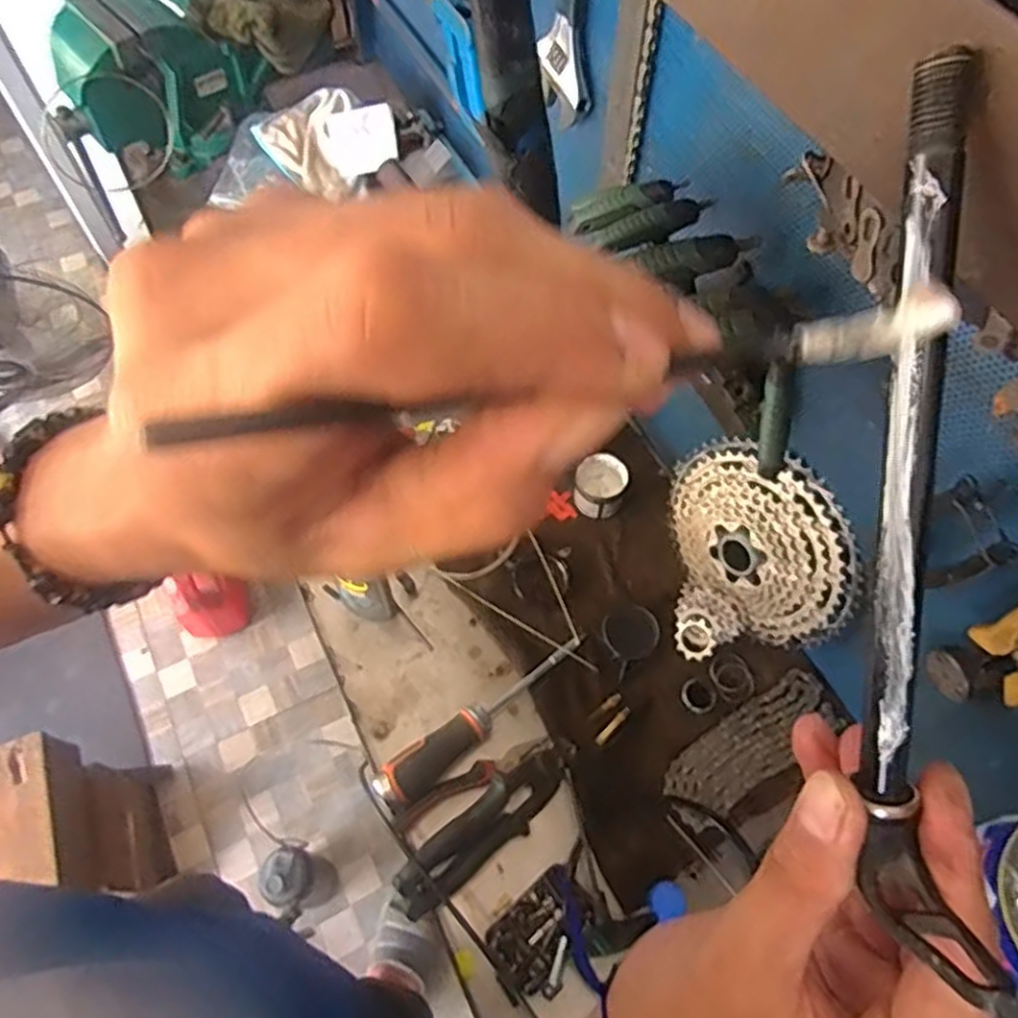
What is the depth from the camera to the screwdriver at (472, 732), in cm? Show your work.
Opposite edges: (380, 800), (581, 640)
Real size across the view ≈ 23.4 cm
Size in pixels = √((581 − 380)² + (800 − 640)²) = 257 px
Focal length ≈ 740 px
Distance = focal length × real size ÷ size in pixels = 740 × 23.4 ÷ 257 = 67.4 cm
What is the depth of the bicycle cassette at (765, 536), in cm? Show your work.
Opposite edges: (712, 443), (711, 656)
Real size across the view ≈ 19.3 cm
Size in pixels = √((712 − 711)² + (656 − 443)²) = 213 px
Distance = focal length × real size ÷ size in pixels = 740 × 19.3 ÷ 213 = 67.1 cm
